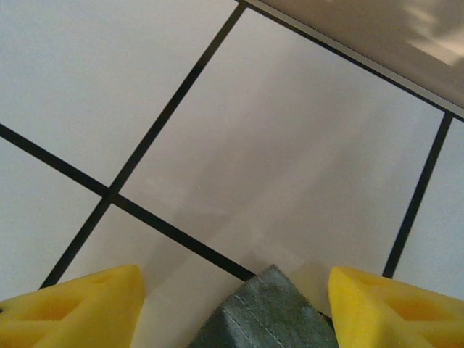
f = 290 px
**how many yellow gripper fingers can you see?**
there are two yellow fingers.

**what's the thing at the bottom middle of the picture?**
a dark grey piece with a pointed corner

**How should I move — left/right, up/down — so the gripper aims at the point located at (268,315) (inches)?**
Right: 0.4in, then down: 0.4in.

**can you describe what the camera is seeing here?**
it's looking at a surface of white tiles with dark grout lines. two yellow gripper fingers poke in at the bottom corners, with a dark grey piece between them. a beige strip runs along the upper right.

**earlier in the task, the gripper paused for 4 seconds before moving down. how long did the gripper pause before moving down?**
it paused for 4 seconds.

